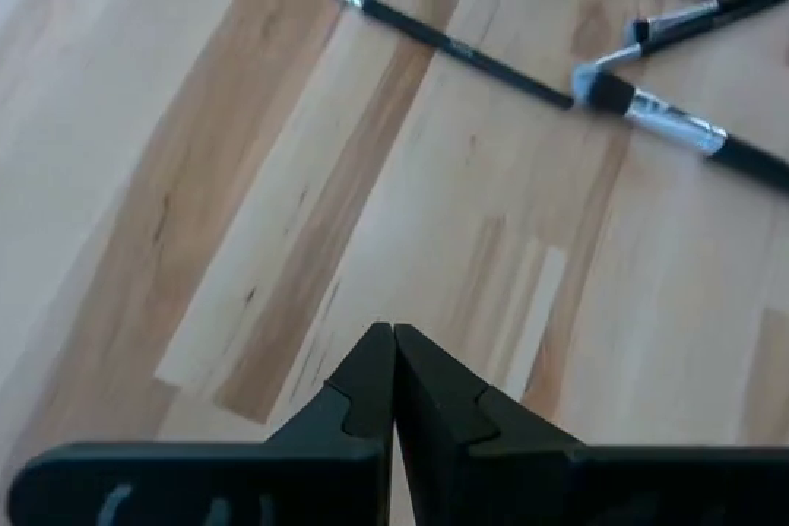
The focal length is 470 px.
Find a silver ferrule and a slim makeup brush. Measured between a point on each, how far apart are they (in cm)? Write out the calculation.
Silver ferrule: at (652, 114), depth ≈ 21.2 cm
Slim makeup brush: at (604, 92), depth ≈ 21.0 cm
Difference across the image ≈ 2.5 cm
Depth difference = 21.2 - 21.0 = 0.2 cm
Total distance = sqrt(difference across the image^2 + depth difference^2) = sqrt(2.5^2 + 0.2^2) = 2.5 cm
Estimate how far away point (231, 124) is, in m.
0.190
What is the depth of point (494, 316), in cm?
19.1
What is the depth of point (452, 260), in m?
0.193
